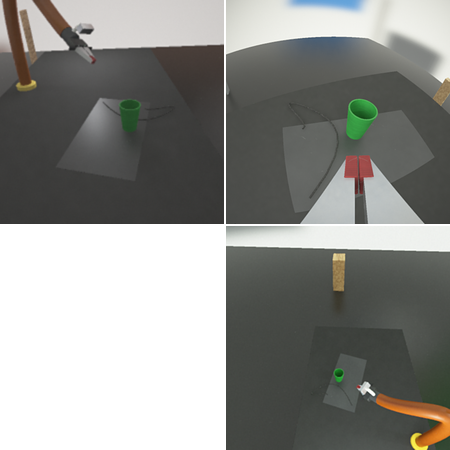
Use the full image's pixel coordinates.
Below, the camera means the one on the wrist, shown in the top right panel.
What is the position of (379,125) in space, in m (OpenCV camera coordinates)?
(0.127, 0.041, 0.381)

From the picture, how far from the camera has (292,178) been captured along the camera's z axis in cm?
24.1

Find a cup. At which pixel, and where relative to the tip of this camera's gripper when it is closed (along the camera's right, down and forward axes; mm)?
(361, 112), offset (48, -40, 239)

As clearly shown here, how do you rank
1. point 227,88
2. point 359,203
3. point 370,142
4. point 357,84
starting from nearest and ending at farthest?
point 359,203
point 370,142
point 357,84
point 227,88

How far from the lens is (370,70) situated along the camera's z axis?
2.680 metres

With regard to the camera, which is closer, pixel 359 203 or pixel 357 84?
pixel 359 203

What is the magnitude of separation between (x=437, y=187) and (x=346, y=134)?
31.0cm

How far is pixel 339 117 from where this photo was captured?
383 millimetres

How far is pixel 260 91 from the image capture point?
1738 mm

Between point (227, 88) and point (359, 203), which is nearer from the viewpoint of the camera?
point (359, 203)

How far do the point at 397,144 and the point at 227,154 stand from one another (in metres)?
0.479

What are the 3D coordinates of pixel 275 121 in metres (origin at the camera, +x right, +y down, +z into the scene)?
(-0.181, 0.026, 0.342)

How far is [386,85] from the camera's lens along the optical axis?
1.857 ft

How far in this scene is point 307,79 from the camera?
2083mm

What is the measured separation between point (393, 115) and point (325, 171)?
0.983ft

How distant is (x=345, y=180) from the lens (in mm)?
67

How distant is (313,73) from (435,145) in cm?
221.4

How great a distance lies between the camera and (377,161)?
29.4cm
